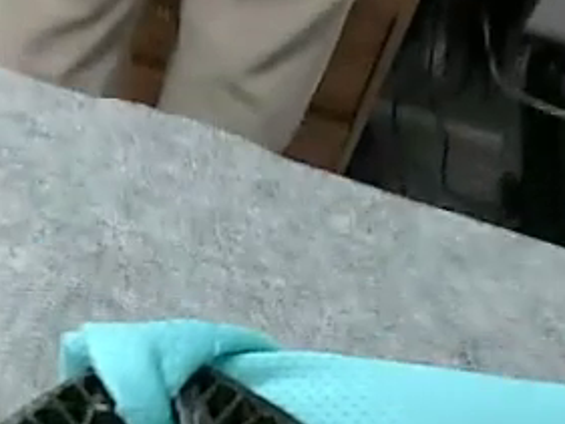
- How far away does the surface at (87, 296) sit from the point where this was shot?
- 32.0cm
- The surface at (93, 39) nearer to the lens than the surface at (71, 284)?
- no
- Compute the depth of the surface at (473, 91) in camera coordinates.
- 129.5cm
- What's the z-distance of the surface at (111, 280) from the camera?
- 32.6cm
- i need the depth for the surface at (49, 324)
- 31.0cm
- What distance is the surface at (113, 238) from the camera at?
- 33.9cm
